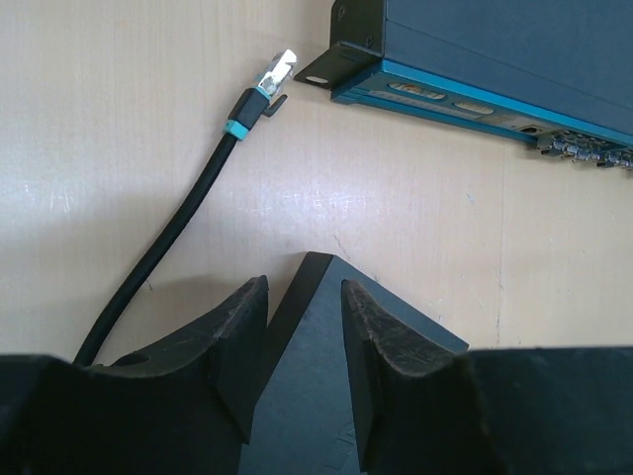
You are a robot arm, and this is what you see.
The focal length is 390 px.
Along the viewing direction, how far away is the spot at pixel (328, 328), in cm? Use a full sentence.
From where the picture was taken, the spot at pixel (328, 328) is about 16.2 centimeters away.

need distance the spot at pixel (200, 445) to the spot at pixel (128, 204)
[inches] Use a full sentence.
The distance of the spot at pixel (200, 445) from the spot at pixel (128, 204) is about 4.2 inches.

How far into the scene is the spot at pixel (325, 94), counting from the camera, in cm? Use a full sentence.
In camera coordinates, the spot at pixel (325, 94) has a depth of 18.6 centimeters.

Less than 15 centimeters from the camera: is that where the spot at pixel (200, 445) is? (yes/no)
Yes.

